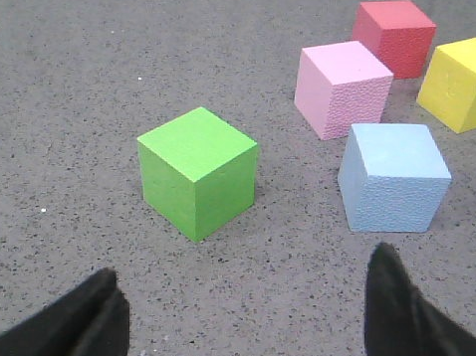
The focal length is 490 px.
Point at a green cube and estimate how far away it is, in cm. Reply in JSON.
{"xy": [198, 170], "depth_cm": 31.6}
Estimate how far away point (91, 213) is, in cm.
36.6
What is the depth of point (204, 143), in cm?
33.6
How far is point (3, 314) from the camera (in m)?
0.303
